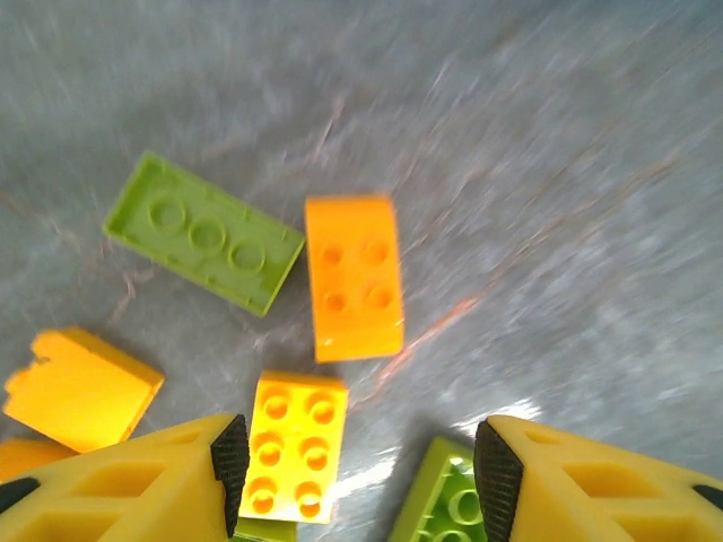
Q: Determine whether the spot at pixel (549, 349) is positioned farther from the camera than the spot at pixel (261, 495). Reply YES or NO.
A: YES
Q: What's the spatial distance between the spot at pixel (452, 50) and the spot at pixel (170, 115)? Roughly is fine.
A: Looks like 12 centimetres.
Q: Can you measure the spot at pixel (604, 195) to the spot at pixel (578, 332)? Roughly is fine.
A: approx 6 centimetres
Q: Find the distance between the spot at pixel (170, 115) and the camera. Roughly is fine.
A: Somewhere near 17 centimetres.
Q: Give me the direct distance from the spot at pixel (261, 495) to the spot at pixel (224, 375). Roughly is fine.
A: It comes to 5 centimetres.
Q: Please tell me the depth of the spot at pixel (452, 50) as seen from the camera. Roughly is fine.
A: About 18 centimetres.
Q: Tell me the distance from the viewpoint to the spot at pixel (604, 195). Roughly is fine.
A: It's 19 centimetres away.
